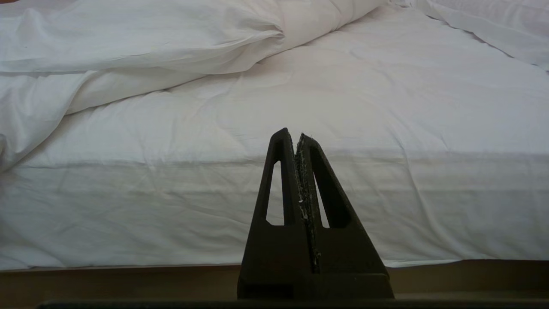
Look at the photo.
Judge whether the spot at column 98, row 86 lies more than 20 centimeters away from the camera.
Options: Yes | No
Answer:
Yes
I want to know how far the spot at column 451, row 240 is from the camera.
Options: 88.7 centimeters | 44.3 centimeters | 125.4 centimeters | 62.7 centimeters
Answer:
44.3 centimeters
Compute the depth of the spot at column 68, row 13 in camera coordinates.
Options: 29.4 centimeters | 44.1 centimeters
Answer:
44.1 centimeters
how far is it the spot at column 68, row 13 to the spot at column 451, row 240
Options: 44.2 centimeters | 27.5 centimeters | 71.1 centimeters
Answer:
71.1 centimeters
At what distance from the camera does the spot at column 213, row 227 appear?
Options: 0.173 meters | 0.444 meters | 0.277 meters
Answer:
0.444 meters
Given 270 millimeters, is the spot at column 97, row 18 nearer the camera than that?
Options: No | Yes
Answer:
No
